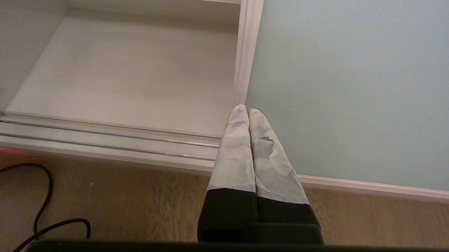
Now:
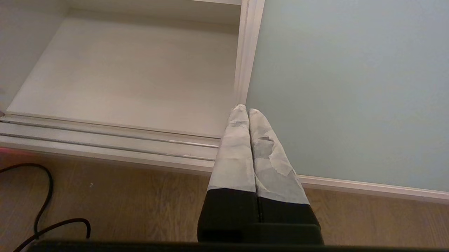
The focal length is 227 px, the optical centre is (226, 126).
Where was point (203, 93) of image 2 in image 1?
[203, 93]
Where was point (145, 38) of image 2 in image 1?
[145, 37]
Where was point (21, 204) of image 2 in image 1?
[21, 204]
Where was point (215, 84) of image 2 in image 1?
[215, 83]
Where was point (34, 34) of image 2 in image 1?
[33, 33]
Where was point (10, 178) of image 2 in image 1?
[10, 178]
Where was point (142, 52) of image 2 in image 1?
[142, 52]
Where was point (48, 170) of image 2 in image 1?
[48, 170]
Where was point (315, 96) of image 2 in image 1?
[315, 95]
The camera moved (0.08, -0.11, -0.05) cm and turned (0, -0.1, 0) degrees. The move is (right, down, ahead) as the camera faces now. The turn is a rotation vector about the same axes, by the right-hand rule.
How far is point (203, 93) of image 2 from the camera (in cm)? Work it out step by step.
Same point in image 1: (203, 93)
Lens distortion: small
Without the rotation = (203, 93) rotated by (0, 0.1, 0) degrees = (203, 93)
Disparity in x = 203 - 203 = 0 px, too small to triangulate
Estimated depth ≈ 75.4 cm
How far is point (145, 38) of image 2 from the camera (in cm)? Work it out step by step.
Same point in image 1: (145, 37)
Lens distortion: small
Without the rotation = (145, 37) rotated by (0, 0.1, 0) degrees = (145, 37)
Disparity in y = 37 - 38 = -1 px, too small to triangulate
Estimated depth ≈ 84.7 cm
